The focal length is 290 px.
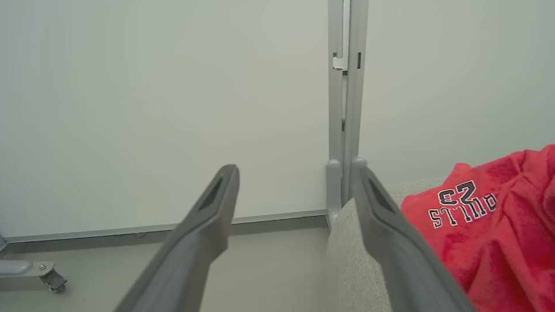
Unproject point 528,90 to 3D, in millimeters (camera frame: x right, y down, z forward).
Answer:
(608, -160, 652)

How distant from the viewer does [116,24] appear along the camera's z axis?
56.7cm

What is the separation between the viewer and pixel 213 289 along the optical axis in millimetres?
676

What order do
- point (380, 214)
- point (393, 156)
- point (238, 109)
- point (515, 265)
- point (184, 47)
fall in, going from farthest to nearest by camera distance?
point (393, 156) > point (238, 109) > point (184, 47) > point (515, 265) > point (380, 214)

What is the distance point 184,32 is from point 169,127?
21.6 centimetres

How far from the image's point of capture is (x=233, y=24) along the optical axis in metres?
0.58

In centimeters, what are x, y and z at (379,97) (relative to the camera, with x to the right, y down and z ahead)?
(23.9, -13.6, 65.4)

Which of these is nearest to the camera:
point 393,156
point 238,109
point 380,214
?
point 380,214

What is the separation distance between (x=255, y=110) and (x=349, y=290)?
44.3 centimetres

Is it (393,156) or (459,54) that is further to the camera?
(393,156)

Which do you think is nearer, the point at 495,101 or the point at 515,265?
the point at 515,265

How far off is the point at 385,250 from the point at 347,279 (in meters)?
0.30

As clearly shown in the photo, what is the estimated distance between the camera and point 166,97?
2.090 feet

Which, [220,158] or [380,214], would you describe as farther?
[220,158]

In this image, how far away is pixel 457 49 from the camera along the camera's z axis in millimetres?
608

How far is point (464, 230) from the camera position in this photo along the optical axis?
0.24 m

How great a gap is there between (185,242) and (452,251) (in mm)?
244

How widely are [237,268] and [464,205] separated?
599mm

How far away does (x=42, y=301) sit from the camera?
0.69m

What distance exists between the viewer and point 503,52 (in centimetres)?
61.2

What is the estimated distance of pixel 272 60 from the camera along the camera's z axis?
24.10 inches

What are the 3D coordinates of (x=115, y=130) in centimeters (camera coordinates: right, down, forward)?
(-37.7, -5.9, 66.5)

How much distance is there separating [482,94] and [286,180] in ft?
1.71
